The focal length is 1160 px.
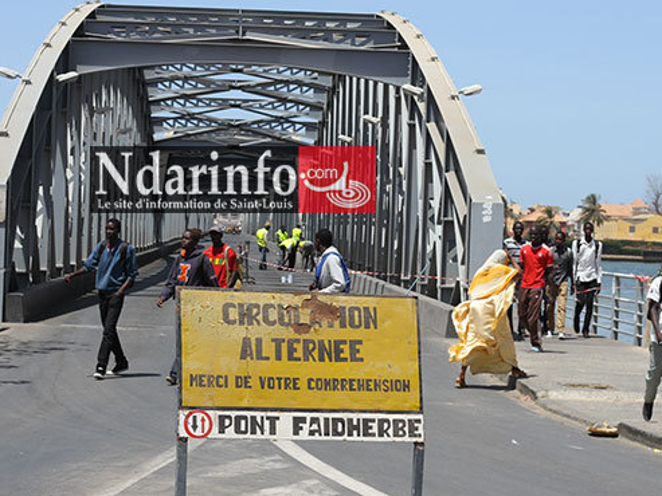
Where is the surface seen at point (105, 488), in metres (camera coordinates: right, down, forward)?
(-1.39, 1.49, 7.12)

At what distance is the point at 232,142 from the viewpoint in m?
58.1

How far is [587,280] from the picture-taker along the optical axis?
19512 mm

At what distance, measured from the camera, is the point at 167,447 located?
8690mm

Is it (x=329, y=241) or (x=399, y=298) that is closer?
(x=399, y=298)

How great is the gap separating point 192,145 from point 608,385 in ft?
152

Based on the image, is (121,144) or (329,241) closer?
(329,241)

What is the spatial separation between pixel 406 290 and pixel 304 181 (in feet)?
92.2

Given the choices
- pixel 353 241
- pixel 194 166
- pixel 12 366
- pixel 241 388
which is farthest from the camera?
pixel 194 166

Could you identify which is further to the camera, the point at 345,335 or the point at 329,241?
the point at 329,241

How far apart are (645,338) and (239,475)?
1226cm

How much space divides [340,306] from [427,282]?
692 inches

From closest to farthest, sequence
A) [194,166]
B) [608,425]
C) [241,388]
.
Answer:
1. [241,388]
2. [608,425]
3. [194,166]

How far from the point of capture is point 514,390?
44.1ft

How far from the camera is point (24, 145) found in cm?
2012

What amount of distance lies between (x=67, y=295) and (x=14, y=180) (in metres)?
4.82

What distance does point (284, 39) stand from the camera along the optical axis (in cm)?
2507

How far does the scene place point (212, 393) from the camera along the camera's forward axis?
19.3 ft

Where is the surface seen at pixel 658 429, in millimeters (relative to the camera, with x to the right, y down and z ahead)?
(2853, 1587, 10310)

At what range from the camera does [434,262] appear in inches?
975

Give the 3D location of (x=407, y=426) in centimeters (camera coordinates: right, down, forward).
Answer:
(40, 93, 606)

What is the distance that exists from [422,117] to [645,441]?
47.9 ft

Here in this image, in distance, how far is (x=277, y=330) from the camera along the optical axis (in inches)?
239
